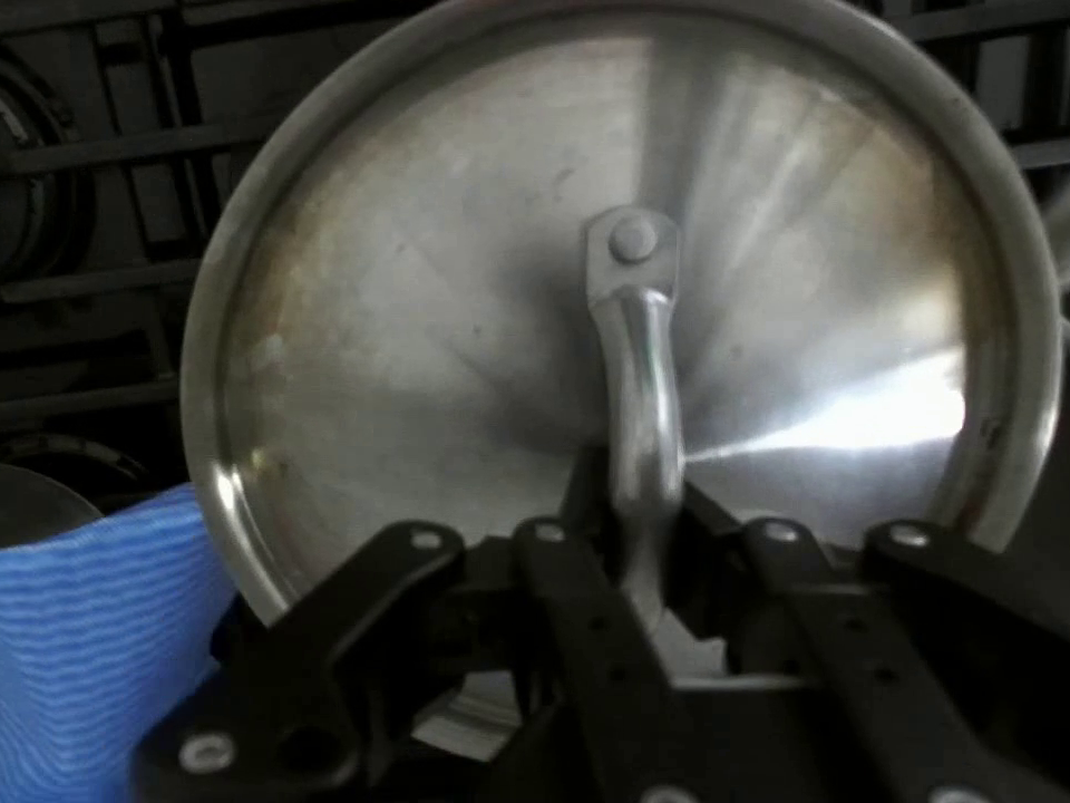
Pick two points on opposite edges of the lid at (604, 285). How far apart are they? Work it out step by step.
Real size ≈ 17.9 cm
Edge pixels: (188, 328), (1044, 241)
Apparent size = sqrt((1044 - 188)^2 + (328 - 241)^2) = 860 px
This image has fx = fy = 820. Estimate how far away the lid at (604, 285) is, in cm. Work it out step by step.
Depth = focal length * real size / apparent size = 820 * 17.9 / 860 = 17.1 cm
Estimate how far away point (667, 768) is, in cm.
7.3
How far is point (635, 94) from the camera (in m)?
0.162
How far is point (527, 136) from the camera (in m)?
0.167
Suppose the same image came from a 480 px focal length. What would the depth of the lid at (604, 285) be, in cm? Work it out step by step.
Depth = focal length * real size / apparent size = 480 * 17.9 / 860 = 10.0 cm
